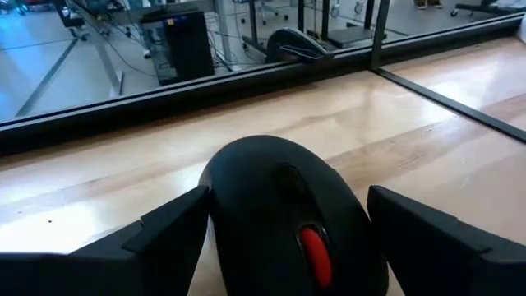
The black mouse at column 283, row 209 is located 2 centimetres from the end effector's fingertips.
